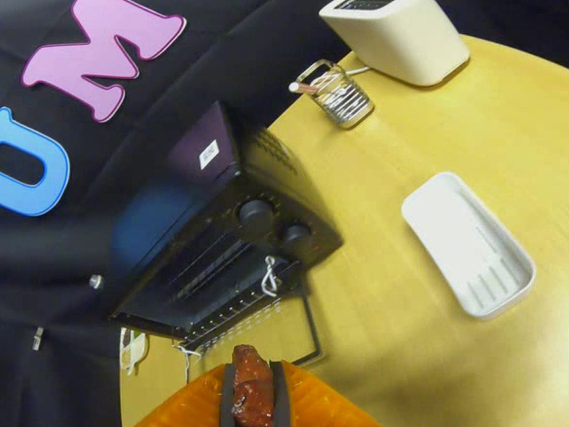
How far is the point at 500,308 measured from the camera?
0.215m

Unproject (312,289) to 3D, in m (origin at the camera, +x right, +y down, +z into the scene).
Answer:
(0.037, 0.111, 0.402)

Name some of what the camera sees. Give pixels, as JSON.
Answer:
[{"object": "yellow wooden counter", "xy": [551, 155]}, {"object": "black metal toaster oven", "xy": [226, 249]}]

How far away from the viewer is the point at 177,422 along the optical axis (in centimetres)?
7.8

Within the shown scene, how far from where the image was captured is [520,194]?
26.8 cm

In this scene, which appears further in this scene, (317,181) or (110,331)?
(110,331)

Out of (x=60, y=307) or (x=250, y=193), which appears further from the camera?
(x=60, y=307)

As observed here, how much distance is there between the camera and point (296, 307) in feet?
1.314

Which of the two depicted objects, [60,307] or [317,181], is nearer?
[317,181]

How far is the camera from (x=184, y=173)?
15.14 inches

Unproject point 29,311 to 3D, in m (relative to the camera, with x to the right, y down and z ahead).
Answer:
(-0.851, 0.365, 0.771)

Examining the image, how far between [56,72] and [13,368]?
0.983m

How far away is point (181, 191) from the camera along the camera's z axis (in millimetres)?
360

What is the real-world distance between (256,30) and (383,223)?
632 mm

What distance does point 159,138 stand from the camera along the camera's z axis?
2.506 ft

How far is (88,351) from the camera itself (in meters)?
0.827

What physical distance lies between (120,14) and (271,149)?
584mm

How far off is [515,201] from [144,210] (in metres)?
0.473
